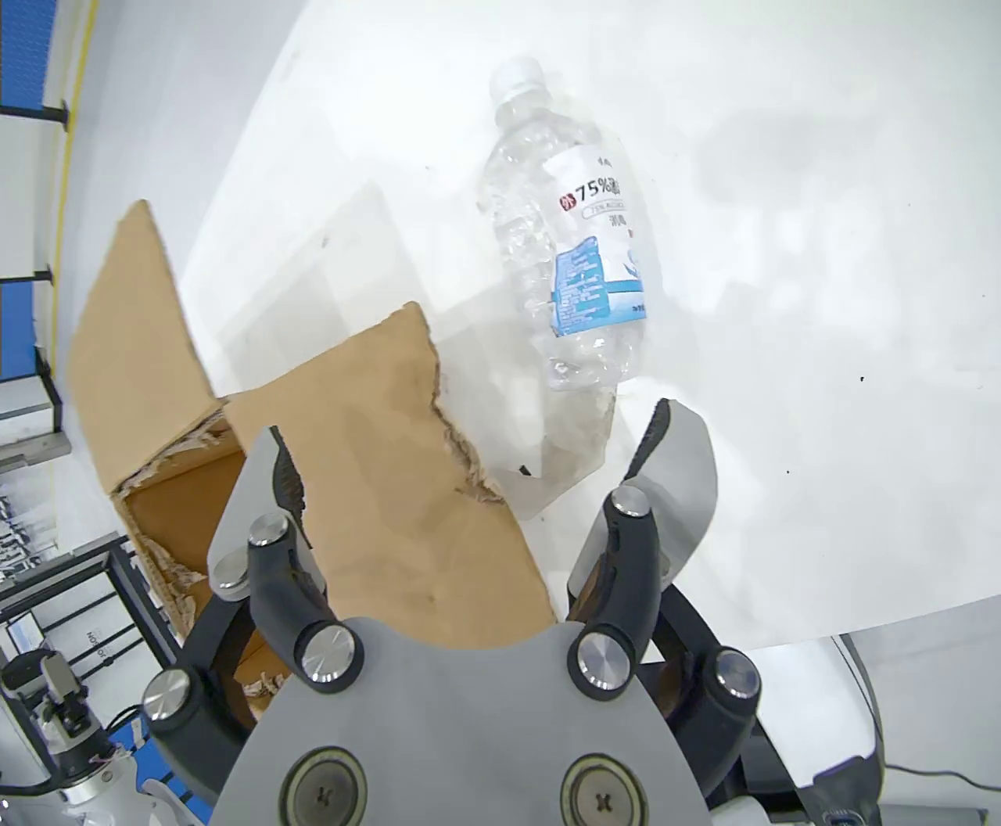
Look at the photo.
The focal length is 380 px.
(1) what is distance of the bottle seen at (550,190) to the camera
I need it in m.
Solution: 0.190 m
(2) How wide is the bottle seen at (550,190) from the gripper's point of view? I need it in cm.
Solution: 7.5 cm
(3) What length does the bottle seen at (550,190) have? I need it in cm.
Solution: 19.6 cm
